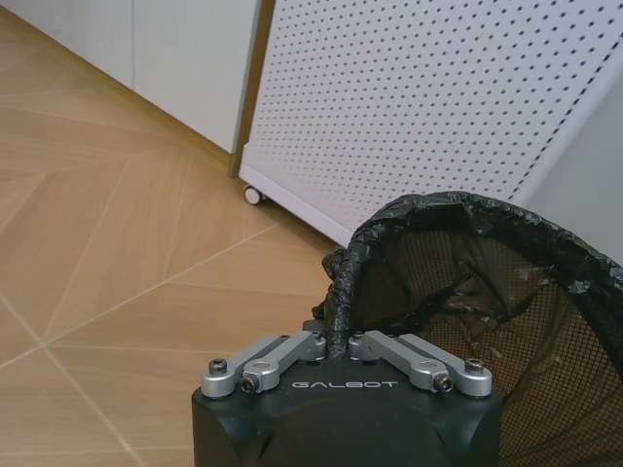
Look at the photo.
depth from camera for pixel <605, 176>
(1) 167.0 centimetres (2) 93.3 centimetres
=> 2
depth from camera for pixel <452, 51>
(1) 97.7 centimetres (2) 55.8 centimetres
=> 2
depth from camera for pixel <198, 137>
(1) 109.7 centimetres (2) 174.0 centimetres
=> 1
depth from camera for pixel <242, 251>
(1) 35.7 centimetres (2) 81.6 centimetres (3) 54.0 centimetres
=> 2
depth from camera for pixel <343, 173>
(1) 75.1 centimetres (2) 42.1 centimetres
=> 1
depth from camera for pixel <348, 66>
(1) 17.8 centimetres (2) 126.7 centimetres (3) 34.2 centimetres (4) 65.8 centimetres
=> 4
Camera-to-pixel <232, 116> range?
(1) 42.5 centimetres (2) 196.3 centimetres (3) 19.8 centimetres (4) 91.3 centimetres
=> 4
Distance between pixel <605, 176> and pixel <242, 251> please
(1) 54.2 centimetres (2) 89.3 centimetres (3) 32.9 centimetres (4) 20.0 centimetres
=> 2
